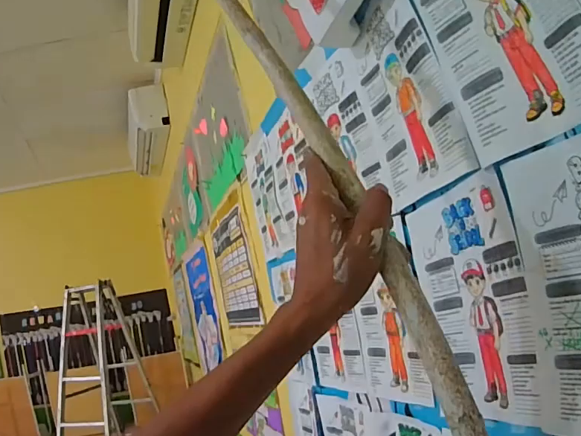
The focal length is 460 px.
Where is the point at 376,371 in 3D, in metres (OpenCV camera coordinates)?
(0.165, 0.278, 0.802)

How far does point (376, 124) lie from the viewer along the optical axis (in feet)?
2.303

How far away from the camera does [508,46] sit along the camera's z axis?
42.1 centimetres

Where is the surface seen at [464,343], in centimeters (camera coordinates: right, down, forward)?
(23.7, 15.9, 56.5)

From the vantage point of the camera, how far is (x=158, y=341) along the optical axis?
4.738 metres

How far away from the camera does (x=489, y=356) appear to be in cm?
51.5

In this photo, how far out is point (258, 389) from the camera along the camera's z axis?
1.054ft

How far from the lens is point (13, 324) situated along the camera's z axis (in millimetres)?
4244

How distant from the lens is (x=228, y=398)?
307 millimetres

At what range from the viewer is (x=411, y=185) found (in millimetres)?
627

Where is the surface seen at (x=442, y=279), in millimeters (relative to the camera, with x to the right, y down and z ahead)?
(209, 80, 597)

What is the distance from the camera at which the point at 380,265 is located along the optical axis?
34.3cm
